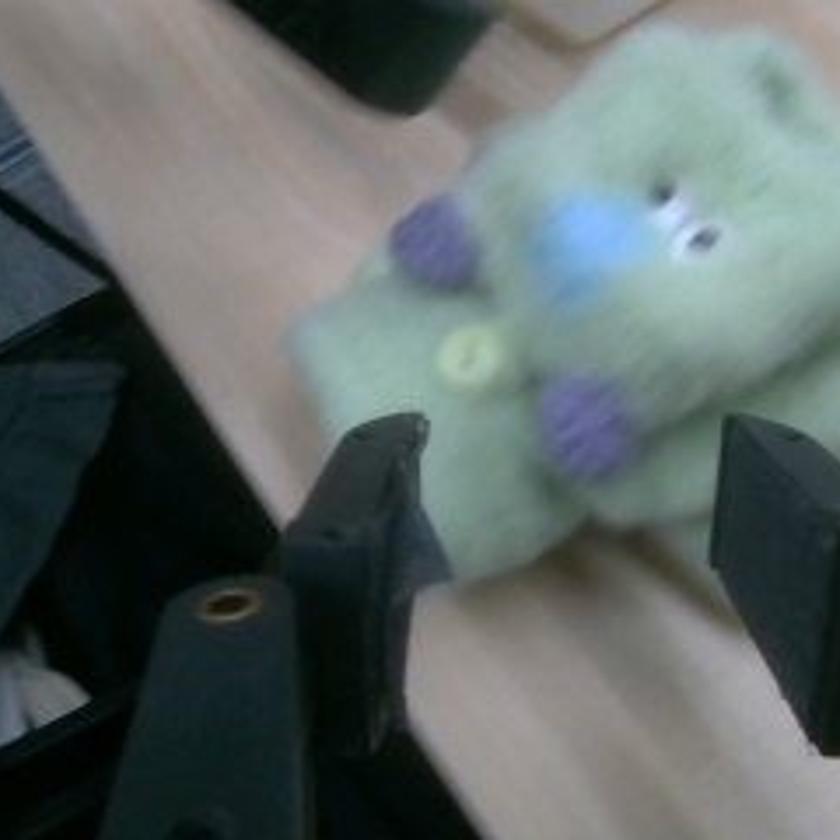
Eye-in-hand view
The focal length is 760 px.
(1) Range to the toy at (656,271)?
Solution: 4.6 inches.
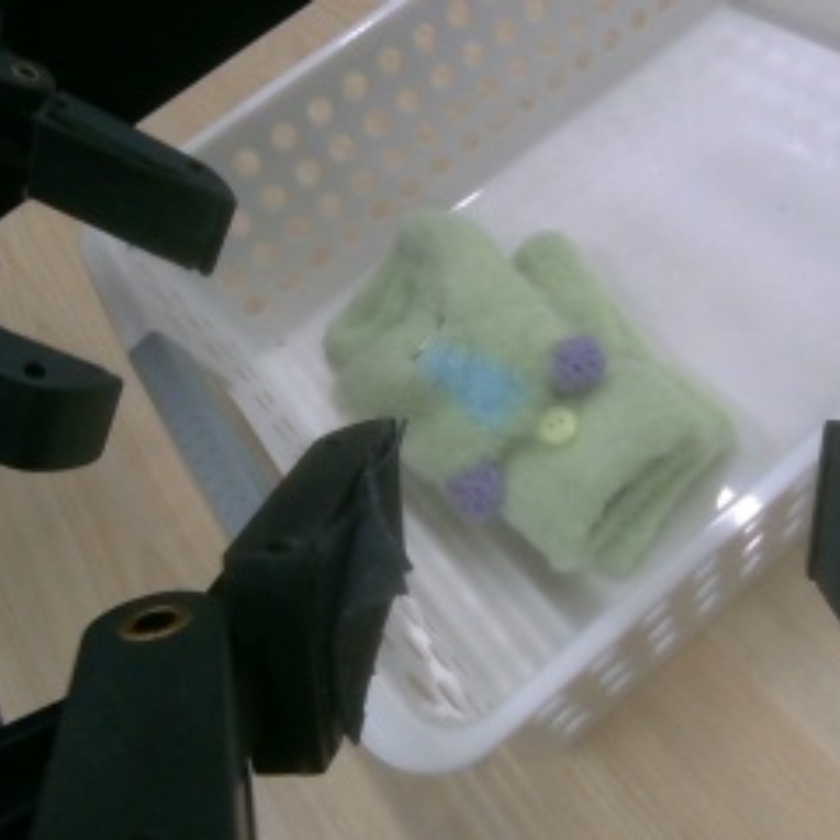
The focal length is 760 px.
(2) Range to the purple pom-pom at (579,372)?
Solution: 8.2 inches.
